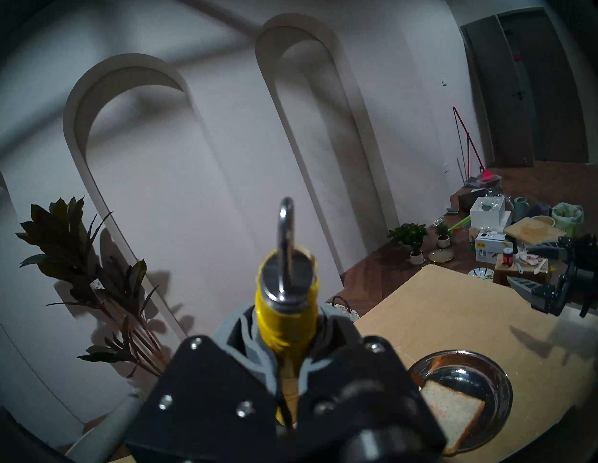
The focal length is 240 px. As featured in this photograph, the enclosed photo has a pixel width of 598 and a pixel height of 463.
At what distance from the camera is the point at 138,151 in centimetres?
139.5

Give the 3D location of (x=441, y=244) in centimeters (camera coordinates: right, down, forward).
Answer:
(123.5, 11.6, 196.2)

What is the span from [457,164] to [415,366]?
3.35 metres

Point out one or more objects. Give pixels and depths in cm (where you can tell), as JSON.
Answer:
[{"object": "small red-filled jar", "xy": [508, 260], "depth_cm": 117.3}, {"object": "blade", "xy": [285, 240]}]

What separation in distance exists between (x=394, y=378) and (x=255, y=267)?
1.85m

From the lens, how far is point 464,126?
287.5cm

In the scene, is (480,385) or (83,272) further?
(83,272)

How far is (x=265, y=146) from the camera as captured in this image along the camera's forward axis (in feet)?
5.18

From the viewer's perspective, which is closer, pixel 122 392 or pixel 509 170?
pixel 122 392

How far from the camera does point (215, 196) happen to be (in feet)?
5.43

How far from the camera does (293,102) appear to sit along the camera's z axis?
182.1cm

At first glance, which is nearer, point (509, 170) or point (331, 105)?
point (331, 105)

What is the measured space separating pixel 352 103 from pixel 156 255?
6.605 ft

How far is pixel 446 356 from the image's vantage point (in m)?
0.41

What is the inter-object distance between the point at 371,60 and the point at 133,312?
2629 mm

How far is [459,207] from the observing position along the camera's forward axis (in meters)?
2.48

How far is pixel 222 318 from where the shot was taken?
1802 millimetres

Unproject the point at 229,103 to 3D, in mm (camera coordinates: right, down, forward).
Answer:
(-443, -828, 1437)
